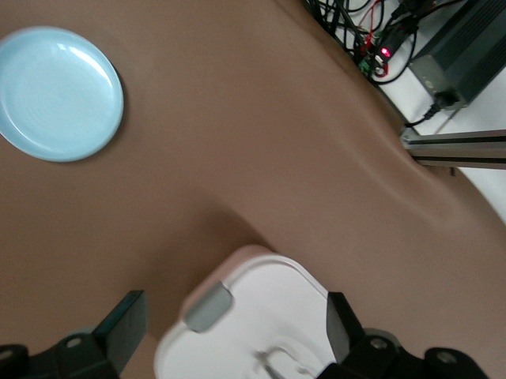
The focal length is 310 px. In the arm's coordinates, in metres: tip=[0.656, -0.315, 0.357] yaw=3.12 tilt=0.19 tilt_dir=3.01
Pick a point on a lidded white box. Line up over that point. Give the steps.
Lidded white box: at (261, 316)
Spot straight below the gripper: (208, 207)
Error right in the picture: about 0.057 m
Error up in the picture: about -0.122 m
Picture right, in the arm's axes = (cos(yaw), sin(yaw)) = (cos(3.12), sin(3.12)) = (-1.000, 0.022)
Picture up, in the arm's axes = (-sin(yaw), cos(yaw)) = (-0.022, -1.000)
Move = error right * picture right + error up * picture up = 0.057 * (-1.000, 0.022) + (-0.122) * (-0.022, -1.000) = (-0.054, 0.123) m
New position = tip + move = (0.656, -0.315) + (-0.054, 0.123) = (0.602, -0.192) m
Distance to move = sqrt((-0.054)^2 + 0.123^2) = 0.134 m
Lined up already (within 0.02 m)? 0.134 >= 0.02, so no
